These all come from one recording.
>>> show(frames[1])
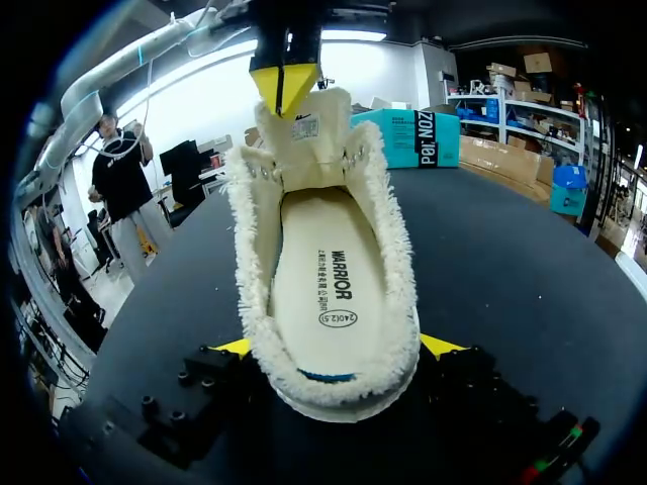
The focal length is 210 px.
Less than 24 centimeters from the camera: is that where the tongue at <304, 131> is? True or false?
true
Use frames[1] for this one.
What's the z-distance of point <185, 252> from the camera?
~23.1 centimeters
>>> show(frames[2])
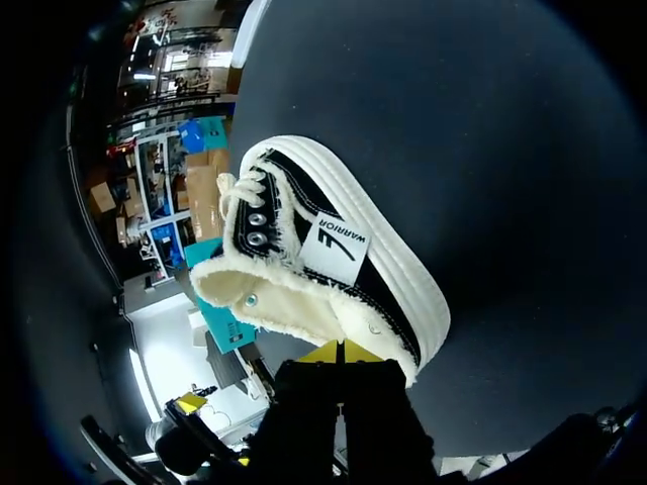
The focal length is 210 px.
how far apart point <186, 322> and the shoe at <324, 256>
~372.9 centimeters
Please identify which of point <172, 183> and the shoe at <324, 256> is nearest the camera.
the shoe at <324, 256>
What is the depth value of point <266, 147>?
~16.7 centimeters
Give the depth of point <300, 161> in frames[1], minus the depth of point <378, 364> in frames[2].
7.6 centimeters
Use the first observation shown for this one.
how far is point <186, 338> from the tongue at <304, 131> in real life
~17.8 centimeters
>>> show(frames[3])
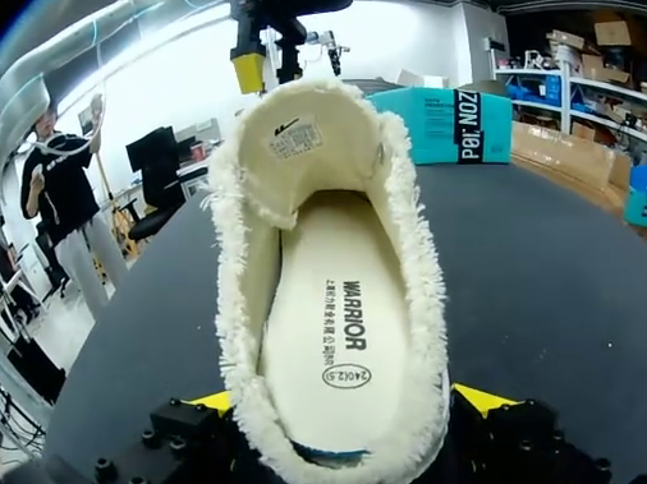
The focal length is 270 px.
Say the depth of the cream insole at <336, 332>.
~9.7 centimeters
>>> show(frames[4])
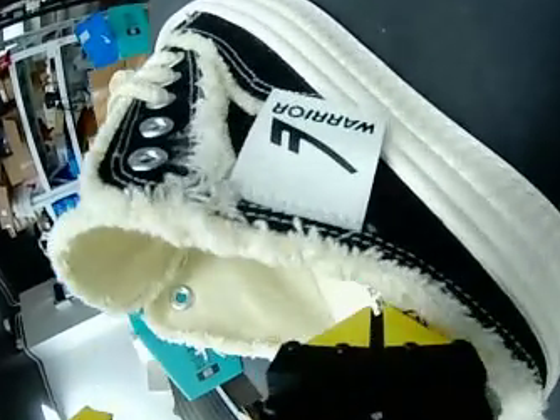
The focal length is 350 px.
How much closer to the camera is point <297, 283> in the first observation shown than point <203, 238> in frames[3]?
20.4 centimeters
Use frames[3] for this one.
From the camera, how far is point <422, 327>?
~7.0 centimeters
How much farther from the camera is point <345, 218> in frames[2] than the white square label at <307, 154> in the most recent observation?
4.6 centimeters
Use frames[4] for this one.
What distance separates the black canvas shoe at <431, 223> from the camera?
~7.9 centimeters
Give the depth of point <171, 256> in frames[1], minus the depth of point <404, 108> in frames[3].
-20.4 centimeters
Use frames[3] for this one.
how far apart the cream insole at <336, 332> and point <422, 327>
~3.7 centimeters
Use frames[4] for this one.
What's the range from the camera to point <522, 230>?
~7.5 centimeters
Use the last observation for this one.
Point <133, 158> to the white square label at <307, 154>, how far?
~4.8 centimeters
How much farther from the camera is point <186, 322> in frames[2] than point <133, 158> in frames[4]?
263.1 centimeters
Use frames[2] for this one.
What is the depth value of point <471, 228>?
~10.3 centimeters
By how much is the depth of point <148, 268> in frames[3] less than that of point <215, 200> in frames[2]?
50.4 centimeters
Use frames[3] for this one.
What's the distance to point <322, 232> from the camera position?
~15.3 centimeters
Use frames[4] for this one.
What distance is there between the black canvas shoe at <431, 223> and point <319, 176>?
~3.0 centimeters
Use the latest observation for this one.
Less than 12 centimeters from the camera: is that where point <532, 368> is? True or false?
true
